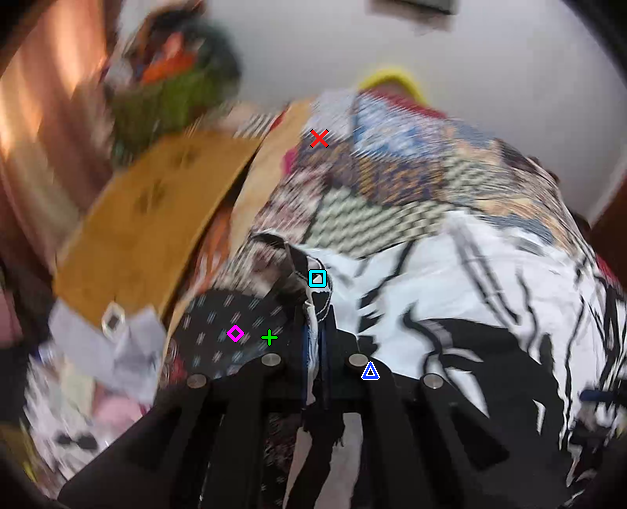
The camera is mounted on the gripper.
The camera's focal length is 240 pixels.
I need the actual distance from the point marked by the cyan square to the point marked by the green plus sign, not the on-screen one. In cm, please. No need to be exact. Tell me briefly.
That's roughly 10 cm.
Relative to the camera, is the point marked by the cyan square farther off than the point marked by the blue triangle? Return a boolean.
true
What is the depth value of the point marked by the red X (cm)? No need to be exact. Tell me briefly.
Maybe 42 cm.
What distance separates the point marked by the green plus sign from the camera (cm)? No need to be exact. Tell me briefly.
It's 18 cm away.
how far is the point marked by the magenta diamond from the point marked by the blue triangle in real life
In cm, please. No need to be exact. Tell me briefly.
Just about 14 cm.
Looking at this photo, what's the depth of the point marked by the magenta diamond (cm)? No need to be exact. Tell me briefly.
The depth is 18 cm.
